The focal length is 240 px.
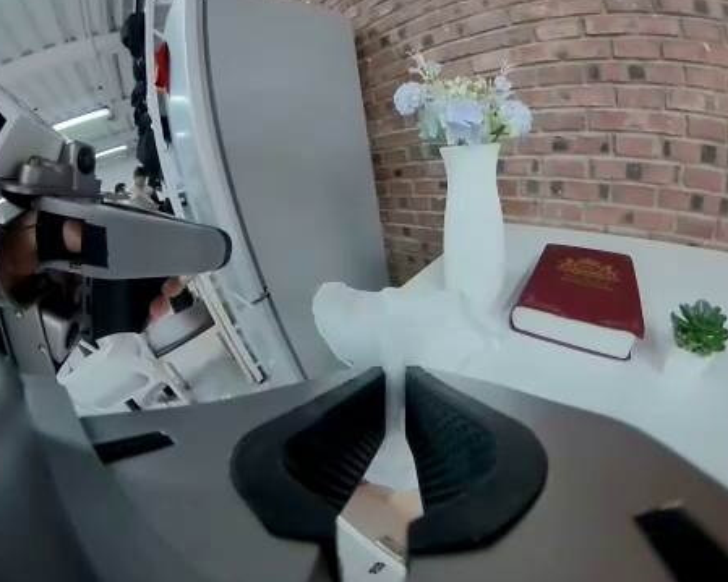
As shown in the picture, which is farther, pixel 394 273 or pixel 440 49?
pixel 394 273

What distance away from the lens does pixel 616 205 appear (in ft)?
1.28

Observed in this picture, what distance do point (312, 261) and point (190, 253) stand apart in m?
0.64

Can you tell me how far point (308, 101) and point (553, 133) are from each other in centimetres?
67.5

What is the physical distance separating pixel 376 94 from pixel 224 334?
1.21m

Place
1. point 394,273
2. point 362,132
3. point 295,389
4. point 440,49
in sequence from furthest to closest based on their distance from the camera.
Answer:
point 394,273, point 362,132, point 440,49, point 295,389

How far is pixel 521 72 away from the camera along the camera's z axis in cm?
38.2

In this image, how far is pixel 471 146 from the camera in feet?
0.75

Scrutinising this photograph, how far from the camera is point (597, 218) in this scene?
0.44 metres

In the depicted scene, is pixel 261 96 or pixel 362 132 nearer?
pixel 261 96

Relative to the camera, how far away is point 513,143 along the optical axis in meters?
0.50

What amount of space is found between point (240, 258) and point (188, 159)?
0.33 metres

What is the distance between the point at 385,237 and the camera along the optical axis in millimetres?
1040

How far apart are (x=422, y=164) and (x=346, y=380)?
31.80 inches

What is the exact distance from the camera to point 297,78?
20.32 inches

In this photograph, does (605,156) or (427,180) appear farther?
(427,180)

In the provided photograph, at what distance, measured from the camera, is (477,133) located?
0.21 metres

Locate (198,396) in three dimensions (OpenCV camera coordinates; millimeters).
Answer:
(-898, 594, 1212)

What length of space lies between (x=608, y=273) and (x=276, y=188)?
0.73 m

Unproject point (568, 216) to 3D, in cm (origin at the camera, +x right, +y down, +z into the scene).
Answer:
(54.1, -18.0, 49.6)

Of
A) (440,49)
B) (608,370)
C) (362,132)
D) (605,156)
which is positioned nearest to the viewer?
(608,370)

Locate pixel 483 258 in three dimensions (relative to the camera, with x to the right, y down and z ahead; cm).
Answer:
(15.8, -4.0, 29.7)

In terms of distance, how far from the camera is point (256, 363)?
1233mm
